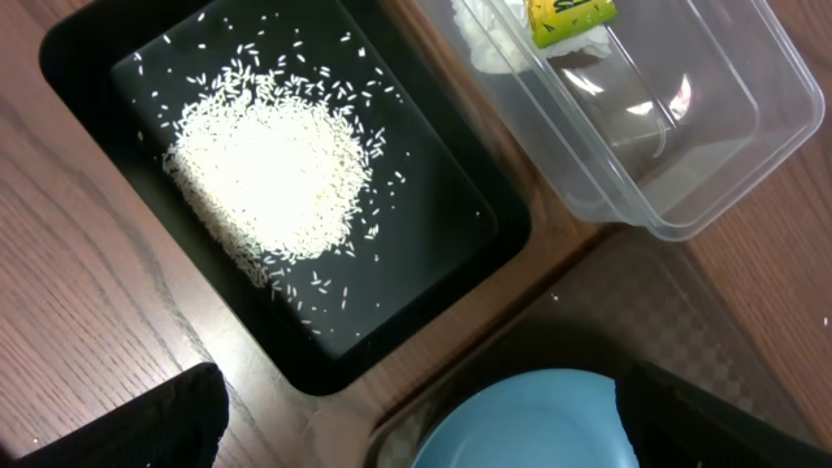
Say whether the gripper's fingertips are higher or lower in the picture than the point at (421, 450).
Higher.

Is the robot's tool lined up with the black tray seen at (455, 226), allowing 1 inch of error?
No.

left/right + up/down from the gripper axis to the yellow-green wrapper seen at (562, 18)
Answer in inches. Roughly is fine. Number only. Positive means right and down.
[+4, -3]

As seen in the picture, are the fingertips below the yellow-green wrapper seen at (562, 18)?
Yes.

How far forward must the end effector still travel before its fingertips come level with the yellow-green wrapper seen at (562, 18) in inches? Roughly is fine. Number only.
10

